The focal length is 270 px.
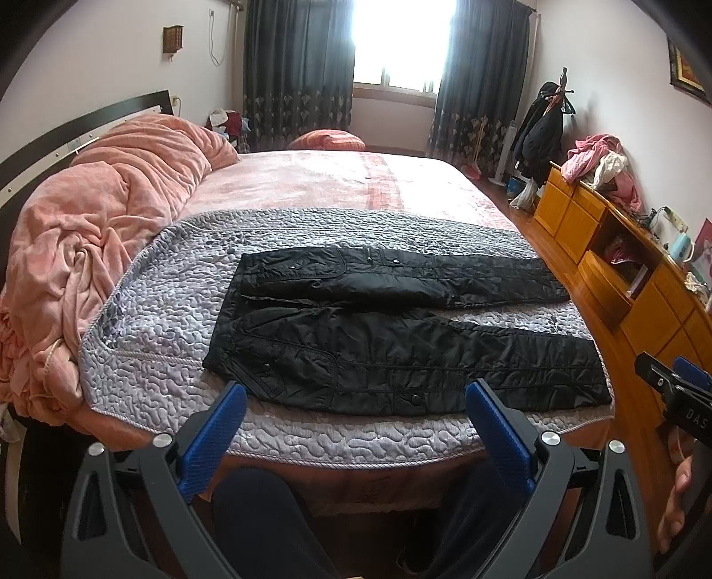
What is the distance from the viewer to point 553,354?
51.2cm

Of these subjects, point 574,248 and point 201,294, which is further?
point 574,248

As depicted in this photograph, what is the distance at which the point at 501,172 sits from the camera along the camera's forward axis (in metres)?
2.922

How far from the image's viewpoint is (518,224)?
2127 millimetres

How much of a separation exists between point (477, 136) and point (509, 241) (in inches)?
111.12

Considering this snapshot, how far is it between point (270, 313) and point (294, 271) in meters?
0.124

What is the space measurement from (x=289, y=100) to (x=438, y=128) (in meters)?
1.781

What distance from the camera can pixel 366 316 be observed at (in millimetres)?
550

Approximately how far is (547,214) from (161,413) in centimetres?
279.1

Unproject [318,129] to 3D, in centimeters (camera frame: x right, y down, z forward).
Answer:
(-43.4, -201.0, 269.3)

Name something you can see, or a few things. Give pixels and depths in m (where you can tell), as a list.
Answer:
- bunched pink blanket (89, 222)
- grey quilted bedspread (169, 321): 0.502 m

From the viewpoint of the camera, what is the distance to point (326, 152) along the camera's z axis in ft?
4.943

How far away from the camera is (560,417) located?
42.9 cm

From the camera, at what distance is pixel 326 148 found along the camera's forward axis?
1720 millimetres

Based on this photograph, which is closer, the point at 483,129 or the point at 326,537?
the point at 326,537

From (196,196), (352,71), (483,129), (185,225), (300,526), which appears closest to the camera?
(300,526)

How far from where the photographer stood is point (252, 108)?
2424mm

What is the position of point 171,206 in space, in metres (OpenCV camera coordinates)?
(-0.627, -0.327, 0.734)
